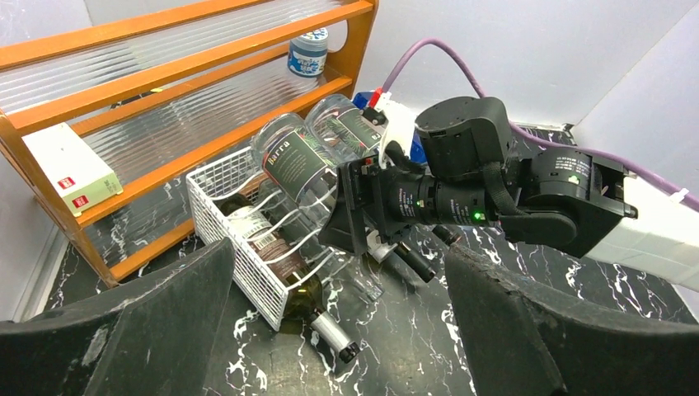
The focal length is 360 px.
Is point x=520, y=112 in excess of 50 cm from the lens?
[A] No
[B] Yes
[B]
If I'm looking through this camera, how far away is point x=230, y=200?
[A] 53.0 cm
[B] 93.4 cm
[A]
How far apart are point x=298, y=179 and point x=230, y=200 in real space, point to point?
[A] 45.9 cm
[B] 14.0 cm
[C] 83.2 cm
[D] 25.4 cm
[B]
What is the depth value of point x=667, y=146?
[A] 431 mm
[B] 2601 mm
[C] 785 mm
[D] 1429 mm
[C]
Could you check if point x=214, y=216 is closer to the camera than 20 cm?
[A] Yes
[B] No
[B]
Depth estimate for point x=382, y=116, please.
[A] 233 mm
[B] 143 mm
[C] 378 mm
[C]
